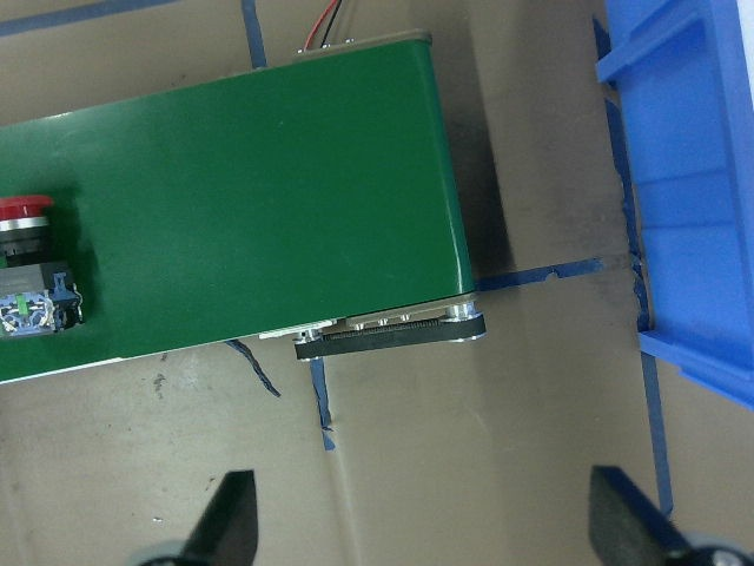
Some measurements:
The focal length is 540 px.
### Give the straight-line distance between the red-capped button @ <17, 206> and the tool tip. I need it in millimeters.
281 millimeters.

